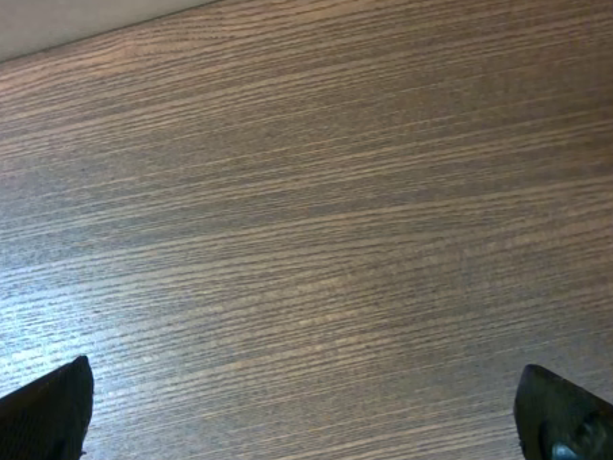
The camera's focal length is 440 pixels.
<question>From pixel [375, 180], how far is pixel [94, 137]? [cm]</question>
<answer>13.6 cm</answer>
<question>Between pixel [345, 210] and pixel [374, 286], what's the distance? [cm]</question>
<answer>3.7 cm</answer>
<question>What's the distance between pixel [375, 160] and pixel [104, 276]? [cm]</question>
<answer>13.7 cm</answer>
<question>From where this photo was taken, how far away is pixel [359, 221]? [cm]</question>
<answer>20.1 cm</answer>
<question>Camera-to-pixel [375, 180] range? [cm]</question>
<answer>20.2 cm</answer>
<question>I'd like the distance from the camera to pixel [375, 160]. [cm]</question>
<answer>20.3 cm</answer>
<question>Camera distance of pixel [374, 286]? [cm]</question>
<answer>19.7 cm</answer>
